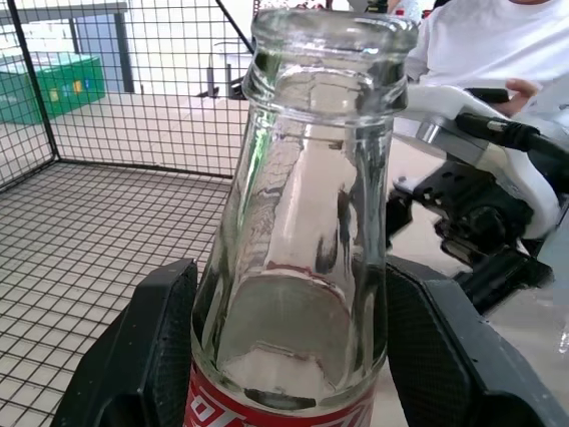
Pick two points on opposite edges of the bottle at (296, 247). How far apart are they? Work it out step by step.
Physical size ≈ 3.7 cm
Endpoints: (215, 240), (383, 256)
Size in the image = √((383 - 215)² + (256 - 240)²) = 169 px
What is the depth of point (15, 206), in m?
0.365
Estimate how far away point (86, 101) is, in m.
0.653
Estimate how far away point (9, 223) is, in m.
0.341
